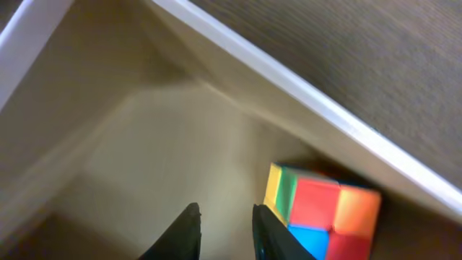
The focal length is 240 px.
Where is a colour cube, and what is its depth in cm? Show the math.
Pixel: (326, 209)
Edge pixels: (266, 205), (373, 228)
Size in the image = √((373 - 266)² + (228 - 205)²) = 109 px
True size ≈ 6.5 cm
Depth = focal length × true size / size in the image = 240 × 6.5 / 109 = 14.3 cm
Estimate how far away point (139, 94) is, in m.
0.167
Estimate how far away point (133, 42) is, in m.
0.167
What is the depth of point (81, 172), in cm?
16.4
